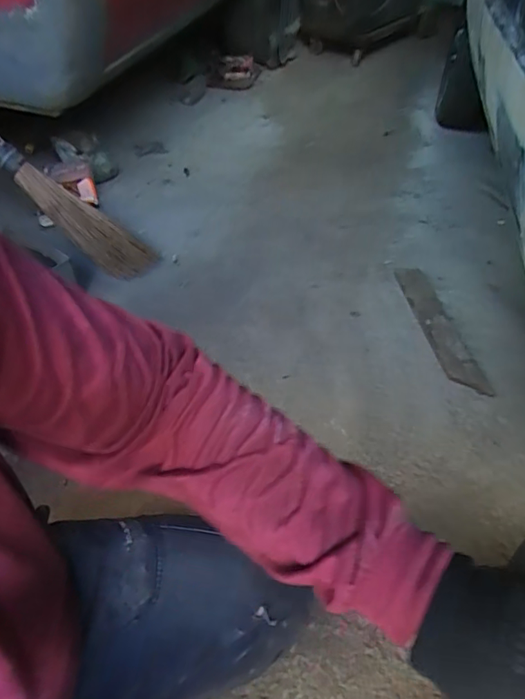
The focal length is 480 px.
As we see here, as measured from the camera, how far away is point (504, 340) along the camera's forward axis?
125.9 cm

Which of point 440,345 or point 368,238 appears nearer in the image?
point 440,345

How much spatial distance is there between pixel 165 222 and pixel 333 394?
0.746 metres

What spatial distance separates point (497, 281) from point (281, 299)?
0.675 m

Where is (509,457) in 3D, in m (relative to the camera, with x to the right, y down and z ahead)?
(0.519, 0.230, 1.016)

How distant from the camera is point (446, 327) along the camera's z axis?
1.275 metres

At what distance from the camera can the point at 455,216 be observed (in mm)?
1658

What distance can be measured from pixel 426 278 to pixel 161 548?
1.144 m

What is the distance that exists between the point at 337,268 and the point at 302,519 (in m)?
1.188

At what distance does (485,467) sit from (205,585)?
713 mm

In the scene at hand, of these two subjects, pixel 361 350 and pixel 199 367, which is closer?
pixel 199 367

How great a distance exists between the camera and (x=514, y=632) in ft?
0.831

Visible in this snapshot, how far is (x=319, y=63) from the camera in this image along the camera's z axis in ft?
7.694

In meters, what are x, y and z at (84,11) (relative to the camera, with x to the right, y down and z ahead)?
(-0.335, -0.630, 0.949)

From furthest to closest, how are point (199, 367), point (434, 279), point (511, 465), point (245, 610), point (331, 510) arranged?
point (434, 279) → point (511, 465) → point (245, 610) → point (199, 367) → point (331, 510)

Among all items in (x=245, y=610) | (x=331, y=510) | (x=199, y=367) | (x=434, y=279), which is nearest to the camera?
(x=331, y=510)

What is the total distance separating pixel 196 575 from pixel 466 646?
0.325 meters

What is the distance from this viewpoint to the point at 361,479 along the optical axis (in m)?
0.341

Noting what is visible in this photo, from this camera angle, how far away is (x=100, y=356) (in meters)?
0.310

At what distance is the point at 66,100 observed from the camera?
42.35 inches

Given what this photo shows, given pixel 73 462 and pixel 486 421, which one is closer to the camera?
pixel 73 462

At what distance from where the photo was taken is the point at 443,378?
46.00 inches

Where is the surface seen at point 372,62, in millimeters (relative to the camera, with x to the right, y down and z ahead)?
(520, -1359, 2424)
